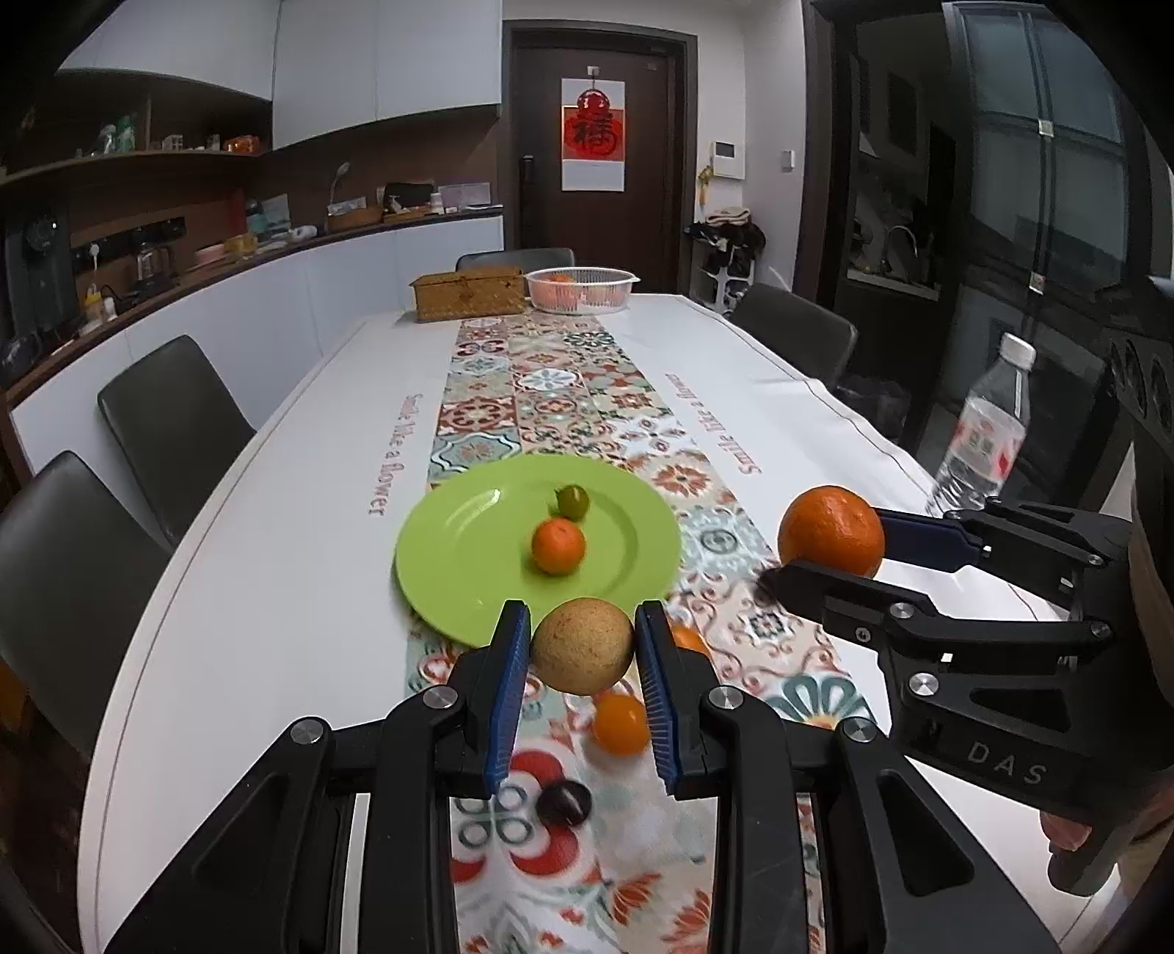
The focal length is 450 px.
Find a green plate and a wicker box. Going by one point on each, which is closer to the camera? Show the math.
Green plate: pixel (462, 548), depth ≈ 35.1 cm
Wicker box: pixel (475, 293), depth ≈ 92.6 cm
Compare the depths: 35.1 < 92.6
Answer: green plate
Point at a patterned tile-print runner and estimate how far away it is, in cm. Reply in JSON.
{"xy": [536, 382], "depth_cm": 62.9}
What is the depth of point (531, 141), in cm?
175.9
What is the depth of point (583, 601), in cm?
11.9
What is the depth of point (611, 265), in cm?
224.5
